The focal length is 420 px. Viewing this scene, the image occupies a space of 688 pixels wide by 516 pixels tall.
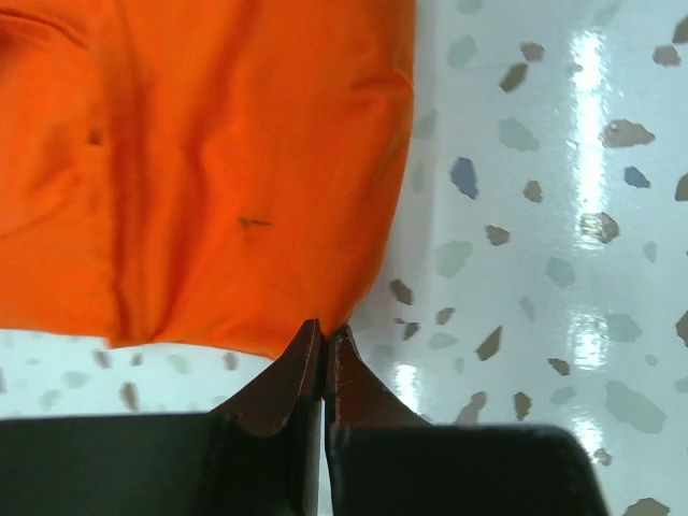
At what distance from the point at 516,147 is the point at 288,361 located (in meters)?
0.143

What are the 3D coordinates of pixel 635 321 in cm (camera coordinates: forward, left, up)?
(17.8, -12.2, -2.6)

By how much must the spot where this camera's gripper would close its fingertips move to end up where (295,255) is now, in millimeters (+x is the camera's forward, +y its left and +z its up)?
(46, 18, 27)

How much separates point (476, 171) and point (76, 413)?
276 mm

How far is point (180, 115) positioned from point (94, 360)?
0.158m

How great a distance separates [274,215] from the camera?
0.659 feet

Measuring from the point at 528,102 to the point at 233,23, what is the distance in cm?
14.1

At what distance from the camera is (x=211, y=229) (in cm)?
21.6

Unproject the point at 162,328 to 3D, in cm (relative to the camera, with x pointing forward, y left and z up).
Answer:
(22.5, 10.2, -3.6)

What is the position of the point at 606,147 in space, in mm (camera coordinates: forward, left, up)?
(177, -109, 48)

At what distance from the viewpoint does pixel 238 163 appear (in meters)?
0.207

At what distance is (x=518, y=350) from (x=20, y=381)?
0.305 m

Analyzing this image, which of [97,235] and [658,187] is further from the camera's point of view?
[97,235]

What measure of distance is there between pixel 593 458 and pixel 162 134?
0.257 meters

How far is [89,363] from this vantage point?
0.255 m

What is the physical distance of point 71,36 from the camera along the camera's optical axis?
0.713 ft

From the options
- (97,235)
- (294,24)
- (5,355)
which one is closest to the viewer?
(294,24)

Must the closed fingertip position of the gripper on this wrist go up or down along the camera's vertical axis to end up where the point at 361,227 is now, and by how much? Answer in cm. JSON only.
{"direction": "up", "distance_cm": 3.9}

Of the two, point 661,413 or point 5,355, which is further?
point 5,355

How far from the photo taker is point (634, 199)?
0.175 meters

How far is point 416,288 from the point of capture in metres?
0.201

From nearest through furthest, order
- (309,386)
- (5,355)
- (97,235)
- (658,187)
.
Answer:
(309,386)
(658,187)
(97,235)
(5,355)

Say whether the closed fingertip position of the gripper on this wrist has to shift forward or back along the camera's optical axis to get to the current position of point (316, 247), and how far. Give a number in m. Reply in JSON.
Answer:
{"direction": "forward", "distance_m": 0.039}

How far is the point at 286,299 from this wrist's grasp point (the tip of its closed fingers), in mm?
54

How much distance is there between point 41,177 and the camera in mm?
227

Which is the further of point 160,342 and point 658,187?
point 160,342

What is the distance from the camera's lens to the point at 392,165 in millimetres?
186
